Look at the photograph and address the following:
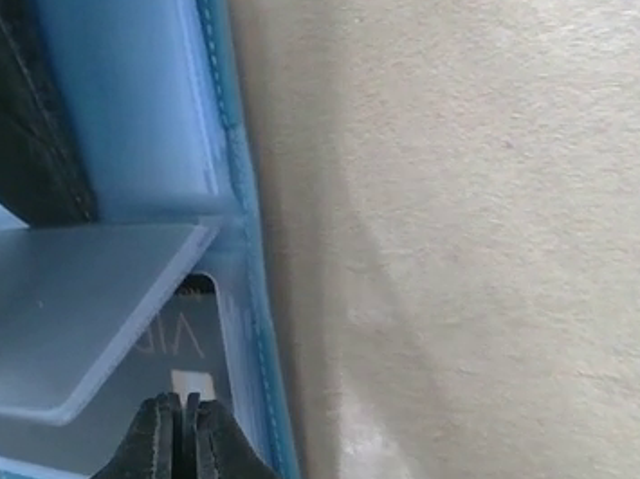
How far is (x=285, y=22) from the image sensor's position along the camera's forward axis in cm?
18.8

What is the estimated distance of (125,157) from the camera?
166 mm

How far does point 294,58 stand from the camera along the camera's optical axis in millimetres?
187

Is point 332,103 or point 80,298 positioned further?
point 332,103

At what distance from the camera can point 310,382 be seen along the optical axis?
188 millimetres

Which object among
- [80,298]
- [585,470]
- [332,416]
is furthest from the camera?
[332,416]

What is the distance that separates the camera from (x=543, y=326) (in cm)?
16.8

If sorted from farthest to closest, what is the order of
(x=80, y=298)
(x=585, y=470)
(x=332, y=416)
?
(x=332, y=416) → (x=585, y=470) → (x=80, y=298)

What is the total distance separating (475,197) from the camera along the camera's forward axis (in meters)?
0.172

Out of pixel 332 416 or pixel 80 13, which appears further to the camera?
pixel 332 416

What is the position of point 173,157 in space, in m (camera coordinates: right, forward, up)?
(-0.031, 0.160, 0.017)

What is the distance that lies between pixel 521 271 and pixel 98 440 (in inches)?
3.97

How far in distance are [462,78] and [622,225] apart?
4.4 cm

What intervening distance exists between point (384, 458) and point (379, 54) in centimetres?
9.1

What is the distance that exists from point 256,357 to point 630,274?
0.075m

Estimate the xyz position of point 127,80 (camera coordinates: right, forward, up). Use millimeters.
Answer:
(-41, 161, 34)

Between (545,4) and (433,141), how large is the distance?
35mm

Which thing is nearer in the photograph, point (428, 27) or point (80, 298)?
point (80, 298)

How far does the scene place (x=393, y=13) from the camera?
17.8 centimetres

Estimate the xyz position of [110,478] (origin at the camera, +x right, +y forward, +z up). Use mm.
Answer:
(-26, 94, -30)

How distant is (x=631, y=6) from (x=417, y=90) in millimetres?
43

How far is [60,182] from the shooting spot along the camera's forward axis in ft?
0.552

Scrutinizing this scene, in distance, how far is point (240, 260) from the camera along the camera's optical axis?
16.0 cm
